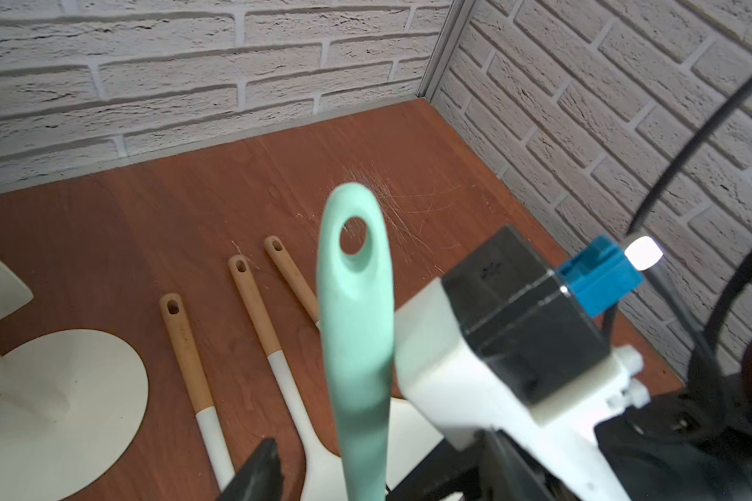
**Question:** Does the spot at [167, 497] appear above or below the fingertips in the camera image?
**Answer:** In the camera image, the spot at [167, 497] is below the fingertips.

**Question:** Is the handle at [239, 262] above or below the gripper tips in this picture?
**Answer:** In the picture, the handle at [239, 262] is above the gripper tips.

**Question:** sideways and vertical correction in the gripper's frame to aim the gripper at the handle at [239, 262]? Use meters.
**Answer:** The in-plane displacement from the gripper axis to the handle at [239, 262] amounts to 0.174 m to the left and 0.129 m down.

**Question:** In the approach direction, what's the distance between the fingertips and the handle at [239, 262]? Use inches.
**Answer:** In the pointing direction, the distance still to close between the jaws and the handle at [239, 262] is 12.5 in.

